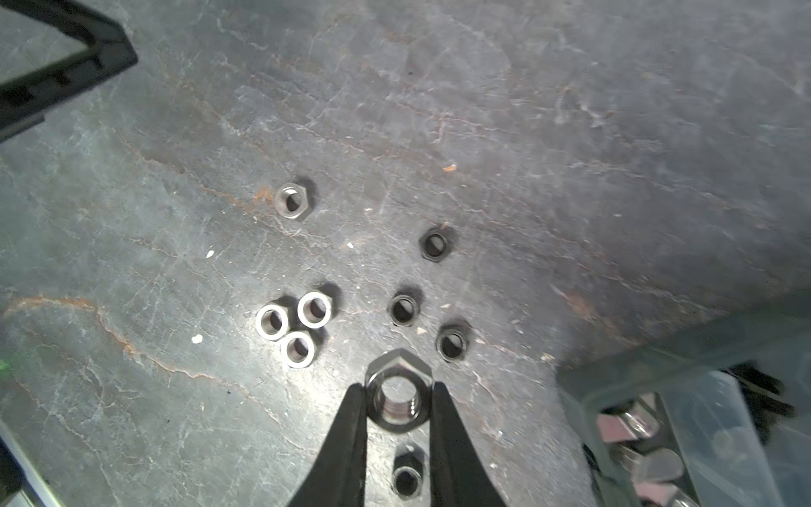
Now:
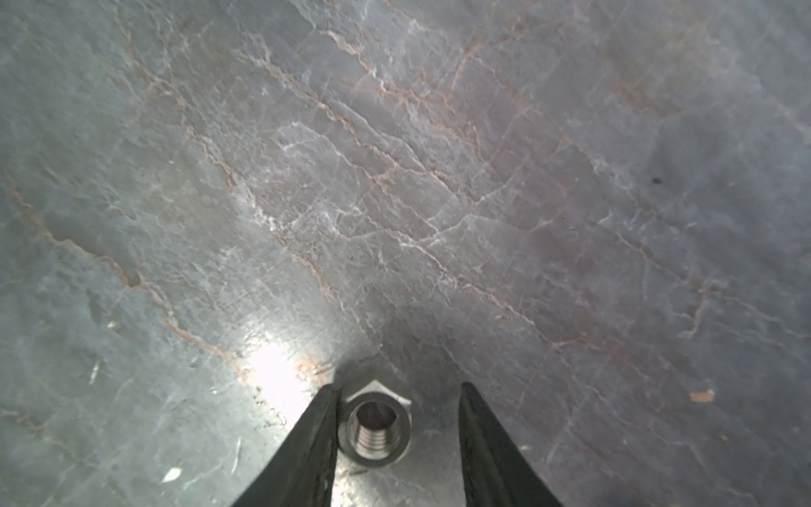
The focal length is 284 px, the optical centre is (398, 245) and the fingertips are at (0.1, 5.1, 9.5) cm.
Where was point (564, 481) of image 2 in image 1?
[390, 220]
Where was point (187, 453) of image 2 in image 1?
[215, 243]
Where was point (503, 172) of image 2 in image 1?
[338, 86]
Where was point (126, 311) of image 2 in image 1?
[180, 185]
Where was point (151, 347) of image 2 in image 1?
[193, 198]
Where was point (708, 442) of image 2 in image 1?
[456, 189]
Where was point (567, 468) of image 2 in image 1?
[390, 215]
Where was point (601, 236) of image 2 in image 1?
[388, 105]
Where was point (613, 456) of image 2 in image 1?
[411, 205]
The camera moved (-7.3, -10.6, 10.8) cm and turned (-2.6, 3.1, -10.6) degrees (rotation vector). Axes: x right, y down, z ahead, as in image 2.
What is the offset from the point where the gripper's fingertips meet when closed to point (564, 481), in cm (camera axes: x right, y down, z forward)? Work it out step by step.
Same point in image 1: (390, 220)
Lens distortion: small
Without the rotation = (390, 220) rotated by (2.6, -3.1, 10.6) degrees = (381, 204)
Parallax in y = 204 - 481 = -277 px
Pixels from centre = 204 - 245 = -41 px
Depth = (focal length * move down - pixels from centre * move ahead) / parallax = (284 * (-10.6) - (-41) * 10.8) / (-277) = (-3010.4 - (-442.8)) / (-277) = -2567.6 / (-277) = 9.3 cm
Right of the camera ~ 5.4 cm
Down from the camera ~ 7.2 cm
From the fingertips = (right, down, depth) - fingertips = (5.4, 7.2, 9.3) - (0.1, 5.1, 9.5) = (5.3, 2.1, -0.2) cm
Between the fingers? no
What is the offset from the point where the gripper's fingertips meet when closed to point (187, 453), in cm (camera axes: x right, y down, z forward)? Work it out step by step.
Same point in image 1: (215, 243)
Lens distortion: small
Without the rotation = (215, 243) rotated by (2.6, -3.1, 10.6) degrees = (197, 193)
Parallax in y = 193 - 453 = -260 px
Pixels from centre = 193 - 245 = -52 px
Depth = (focal length * move down - pixels from centre * move ahead) / parallax = (284 * (-10.6) - (-52) * 10.8) / (-260) = (-3010.4 - (-561.6)) / (-260) = -2448.8 / (-260) = 9.4 cm
Right of the camera ~ -7.0 cm
Down from the camera ~ 6.5 cm
From the fingertips = (right, down, depth) - fingertips = (-7.0, 6.5, 9.4) - (0.1, 5.1, 9.5) = (-7.1, 1.4, -0.1) cm
Between the fingers? no
